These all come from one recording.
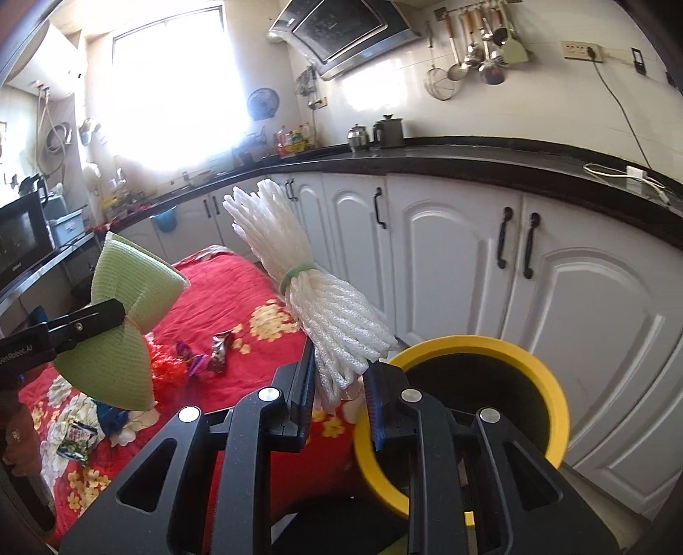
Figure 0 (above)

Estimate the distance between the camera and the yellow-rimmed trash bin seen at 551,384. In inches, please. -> 9.3
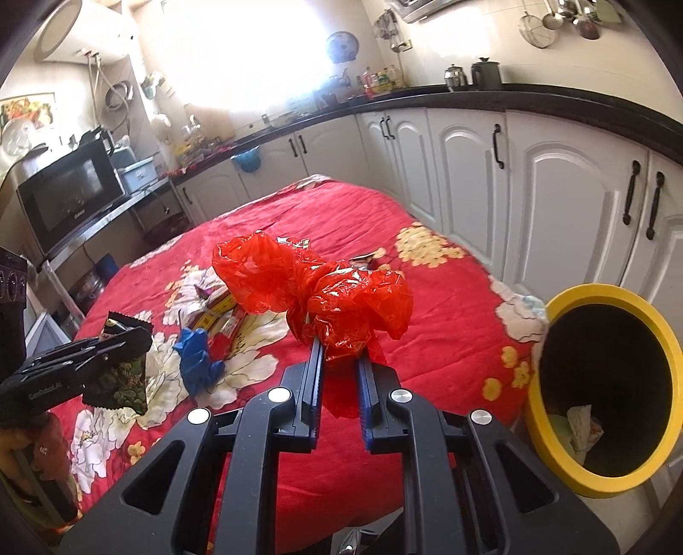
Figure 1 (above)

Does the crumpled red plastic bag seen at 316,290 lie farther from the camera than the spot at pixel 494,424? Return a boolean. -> true
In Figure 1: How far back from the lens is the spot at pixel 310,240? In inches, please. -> 15.5
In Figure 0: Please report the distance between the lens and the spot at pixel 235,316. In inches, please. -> 15.7
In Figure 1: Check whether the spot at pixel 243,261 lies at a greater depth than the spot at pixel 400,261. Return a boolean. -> false
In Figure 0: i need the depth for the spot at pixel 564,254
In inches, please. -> 12.7
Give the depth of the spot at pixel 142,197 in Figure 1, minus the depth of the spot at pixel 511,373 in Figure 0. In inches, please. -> 27.1
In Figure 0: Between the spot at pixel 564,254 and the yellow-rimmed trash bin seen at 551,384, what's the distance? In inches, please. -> 8.9
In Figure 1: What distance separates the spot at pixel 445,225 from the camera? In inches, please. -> 41.6
